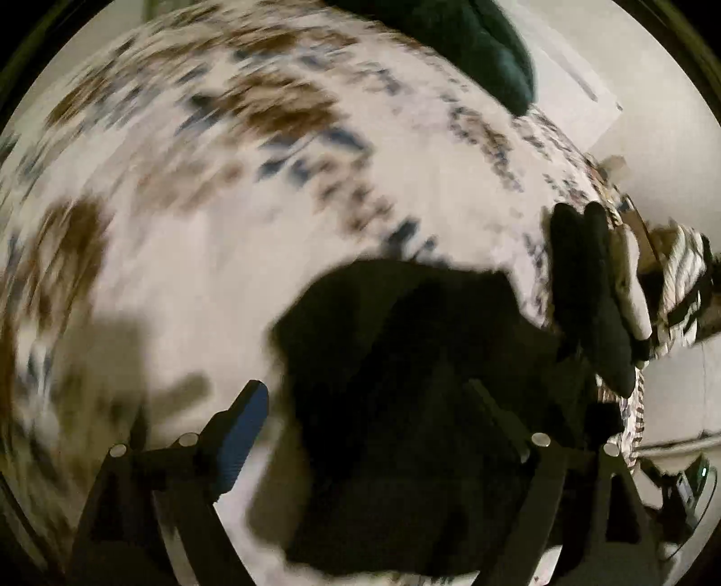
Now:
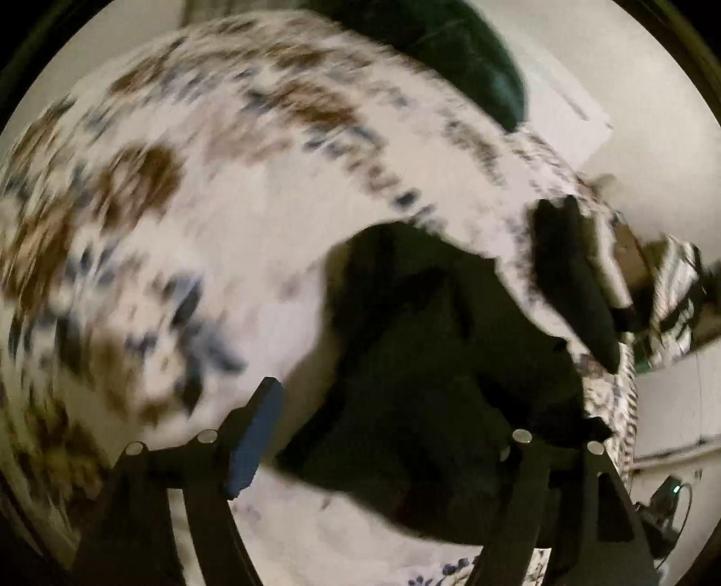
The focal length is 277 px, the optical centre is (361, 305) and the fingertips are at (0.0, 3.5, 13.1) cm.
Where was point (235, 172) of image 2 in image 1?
[167, 231]
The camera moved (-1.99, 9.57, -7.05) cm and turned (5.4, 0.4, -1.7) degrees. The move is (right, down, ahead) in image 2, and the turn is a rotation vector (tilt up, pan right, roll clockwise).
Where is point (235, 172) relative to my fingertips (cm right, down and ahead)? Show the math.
In image 1: (167, 231)
Lens distortion: too large to triangulate
Depth by eye: about 25.2 cm
Right of the camera: about -13.7 cm
Down from the camera: about -14.3 cm
From the fingertips = (right, down, depth) - fingertips = (-13.7, -14.3, 25.2) - (0.0, 3.5, 13.1) = (-13.7, -17.8, 12.1) cm
Would closing now pinch that exact spot? no
